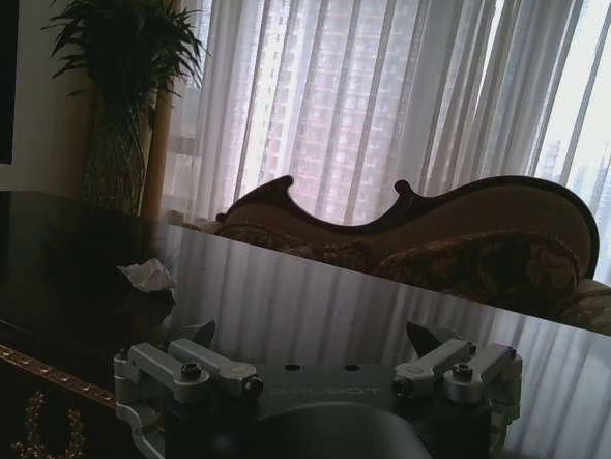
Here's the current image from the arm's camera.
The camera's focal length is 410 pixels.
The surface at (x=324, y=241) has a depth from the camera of 185.4 centimeters.
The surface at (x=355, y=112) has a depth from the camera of 246.4 centimeters.
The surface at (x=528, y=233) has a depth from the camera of 148.8 centimeters.
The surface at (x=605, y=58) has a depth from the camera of 210.4 centimeters.
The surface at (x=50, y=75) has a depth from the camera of 247.6 centimeters.
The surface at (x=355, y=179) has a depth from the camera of 250.0 centimeters.
